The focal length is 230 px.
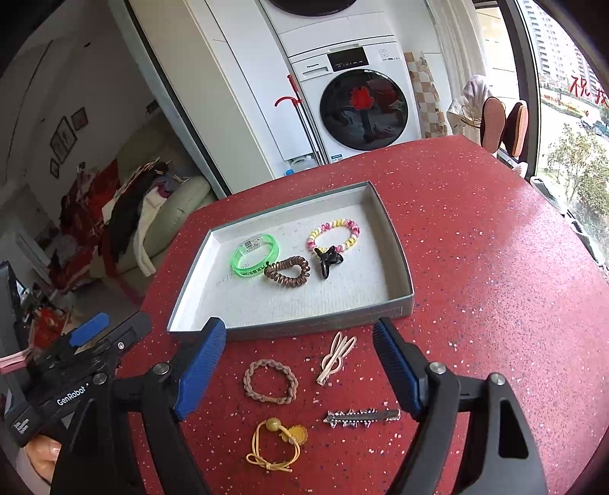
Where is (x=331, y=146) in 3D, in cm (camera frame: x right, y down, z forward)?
(19.3, -66.3, 124.4)

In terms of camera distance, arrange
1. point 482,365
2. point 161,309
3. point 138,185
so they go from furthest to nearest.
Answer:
point 138,185 > point 161,309 > point 482,365

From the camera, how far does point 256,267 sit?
31.3 cm

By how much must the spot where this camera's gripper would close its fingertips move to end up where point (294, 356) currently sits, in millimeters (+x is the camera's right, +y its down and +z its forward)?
(-5, 61, 96)

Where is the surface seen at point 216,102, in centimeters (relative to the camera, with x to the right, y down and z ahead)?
(-37.7, -72.2, 84.8)

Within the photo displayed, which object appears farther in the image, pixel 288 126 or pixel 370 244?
pixel 288 126

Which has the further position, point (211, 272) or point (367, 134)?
point (367, 134)

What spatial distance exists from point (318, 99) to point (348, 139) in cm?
29.4

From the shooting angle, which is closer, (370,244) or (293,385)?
(293,385)

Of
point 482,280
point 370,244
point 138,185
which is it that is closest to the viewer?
point 482,280

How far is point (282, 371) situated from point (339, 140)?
1.302 m

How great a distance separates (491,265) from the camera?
7.80 inches

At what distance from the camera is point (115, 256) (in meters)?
1.023

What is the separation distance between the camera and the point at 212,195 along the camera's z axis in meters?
1.260

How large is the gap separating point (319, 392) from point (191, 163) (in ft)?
4.730

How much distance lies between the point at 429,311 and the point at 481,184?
0.850ft

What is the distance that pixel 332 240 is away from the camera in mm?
317

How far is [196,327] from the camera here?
297 millimetres

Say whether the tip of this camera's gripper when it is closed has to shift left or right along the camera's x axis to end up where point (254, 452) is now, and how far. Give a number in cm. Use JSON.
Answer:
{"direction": "left", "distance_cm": 4.1}

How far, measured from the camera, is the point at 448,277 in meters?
0.215

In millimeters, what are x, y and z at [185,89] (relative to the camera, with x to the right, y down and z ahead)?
(-531, -803, 786)

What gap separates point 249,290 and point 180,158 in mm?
1376

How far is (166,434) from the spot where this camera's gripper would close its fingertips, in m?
0.095

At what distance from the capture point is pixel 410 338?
0.630 ft

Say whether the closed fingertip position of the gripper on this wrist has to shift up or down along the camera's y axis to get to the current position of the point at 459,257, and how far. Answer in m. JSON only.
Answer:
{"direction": "up", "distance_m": 0.040}

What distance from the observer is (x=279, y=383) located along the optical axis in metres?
0.208

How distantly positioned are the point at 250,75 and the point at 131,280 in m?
1.373
